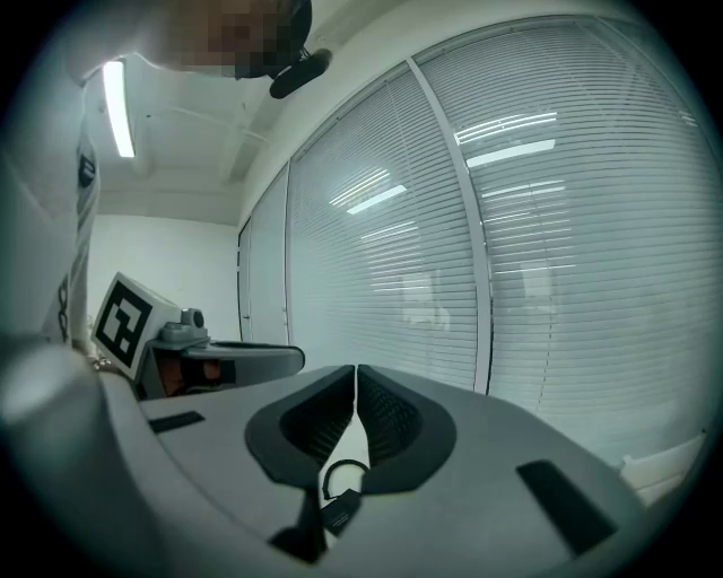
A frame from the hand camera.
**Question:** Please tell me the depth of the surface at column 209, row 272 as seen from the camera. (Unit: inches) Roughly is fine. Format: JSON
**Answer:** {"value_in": 89}

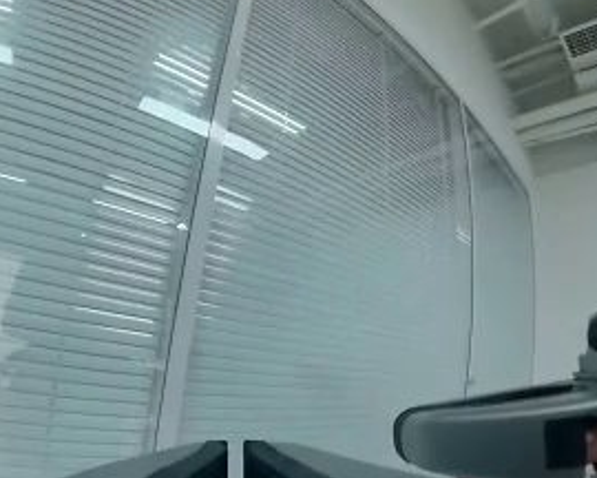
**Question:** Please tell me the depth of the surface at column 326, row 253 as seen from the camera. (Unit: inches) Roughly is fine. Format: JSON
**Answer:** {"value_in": 29}

